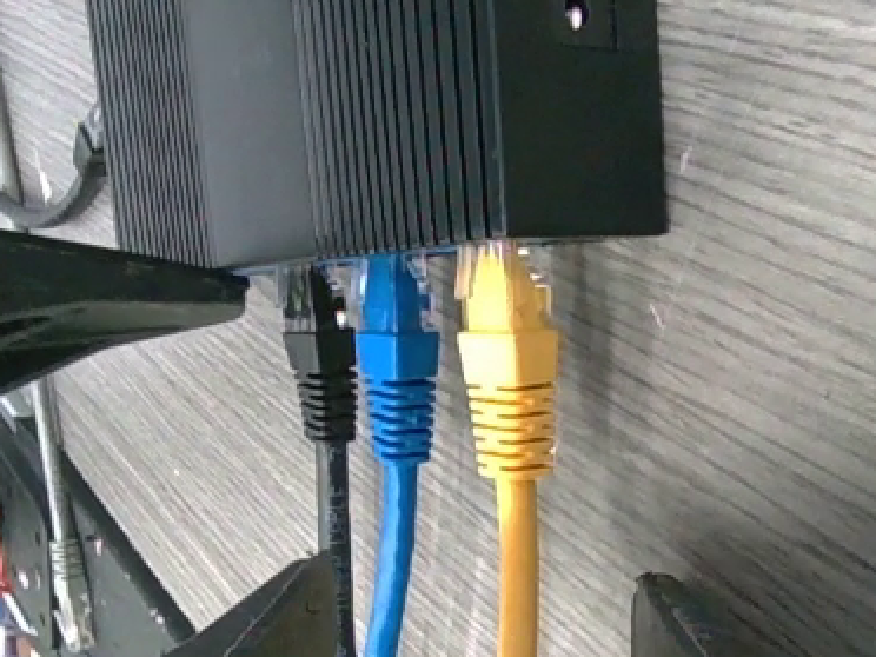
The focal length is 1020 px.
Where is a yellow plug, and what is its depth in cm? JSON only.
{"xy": [505, 300], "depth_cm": 14.2}
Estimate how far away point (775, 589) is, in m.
0.14
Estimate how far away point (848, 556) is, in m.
0.13
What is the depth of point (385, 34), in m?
0.14
